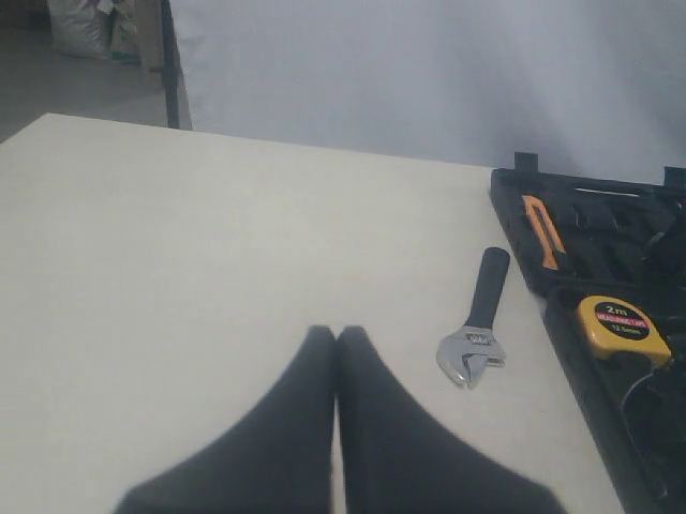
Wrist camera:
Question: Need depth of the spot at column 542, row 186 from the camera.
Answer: Approximately 55.2 centimetres.

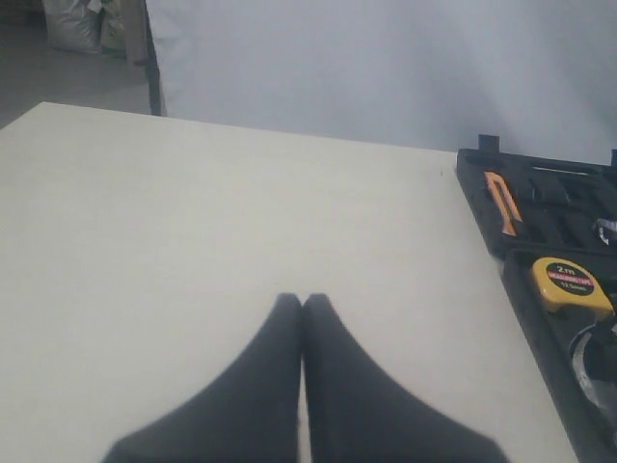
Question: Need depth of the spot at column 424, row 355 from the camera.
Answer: Approximately 35.0 centimetres.

